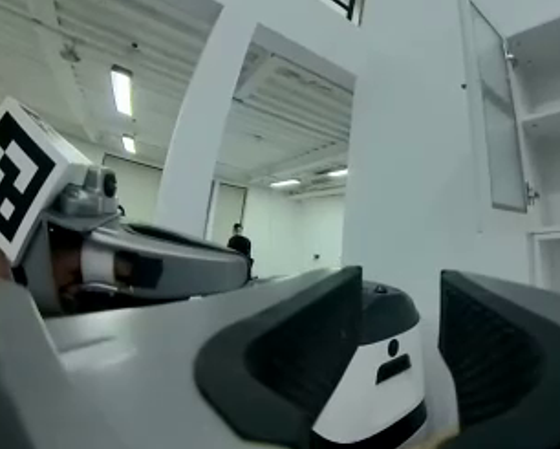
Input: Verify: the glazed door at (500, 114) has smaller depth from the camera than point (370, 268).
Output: yes
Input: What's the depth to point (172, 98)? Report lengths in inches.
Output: 123.5 in
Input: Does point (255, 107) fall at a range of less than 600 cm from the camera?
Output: yes
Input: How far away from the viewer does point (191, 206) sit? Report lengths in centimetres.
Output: 133.7 cm
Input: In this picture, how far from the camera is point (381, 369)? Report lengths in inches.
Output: 30.6 in
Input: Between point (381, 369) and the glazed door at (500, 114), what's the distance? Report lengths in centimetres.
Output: 77.7 cm
